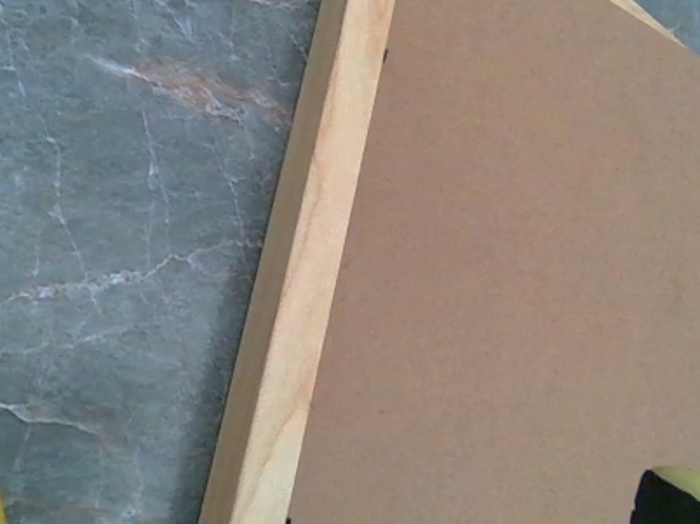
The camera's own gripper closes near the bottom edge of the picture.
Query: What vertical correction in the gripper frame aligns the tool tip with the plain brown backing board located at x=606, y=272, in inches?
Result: Down 1.6 in
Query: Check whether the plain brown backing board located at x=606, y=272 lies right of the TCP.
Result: Yes
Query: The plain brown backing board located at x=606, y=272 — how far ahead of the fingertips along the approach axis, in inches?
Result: 5.8 in
